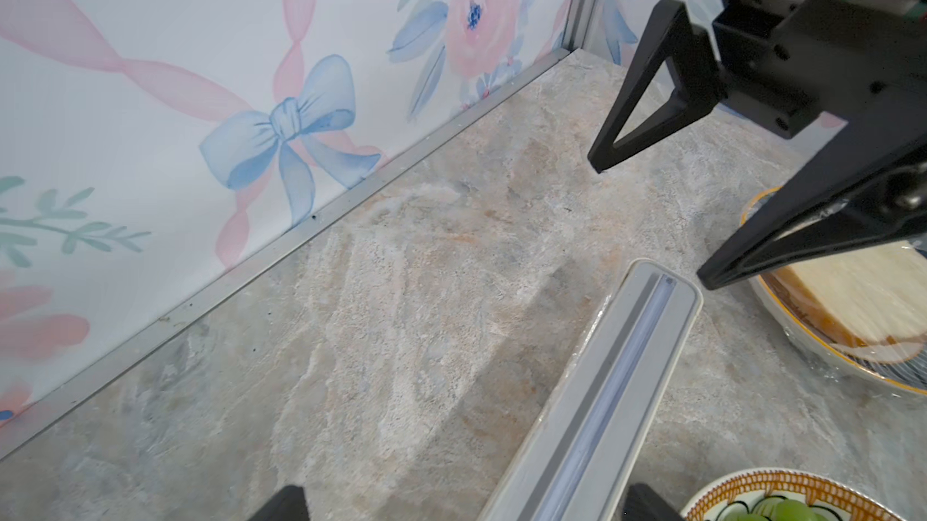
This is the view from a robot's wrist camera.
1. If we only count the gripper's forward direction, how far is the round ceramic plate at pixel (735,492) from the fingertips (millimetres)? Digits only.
81
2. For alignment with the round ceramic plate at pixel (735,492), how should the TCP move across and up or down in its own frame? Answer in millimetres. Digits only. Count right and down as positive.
(157, 111)
